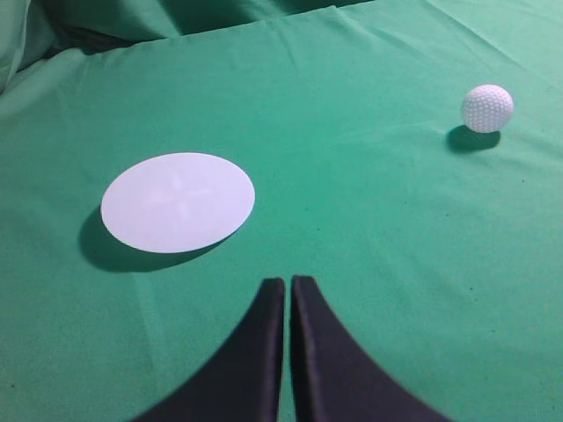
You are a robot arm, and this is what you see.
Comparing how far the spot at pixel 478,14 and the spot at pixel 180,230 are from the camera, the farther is the spot at pixel 478,14.
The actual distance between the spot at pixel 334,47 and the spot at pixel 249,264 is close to fifteen inches.
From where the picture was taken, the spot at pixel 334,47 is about twenty-two inches away.
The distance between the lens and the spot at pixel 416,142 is fifteen inches.
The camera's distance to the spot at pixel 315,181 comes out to fourteen inches.
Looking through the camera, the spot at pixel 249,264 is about twelve inches away.
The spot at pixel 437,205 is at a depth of thirteen inches.
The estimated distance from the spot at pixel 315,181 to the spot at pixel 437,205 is four inches.
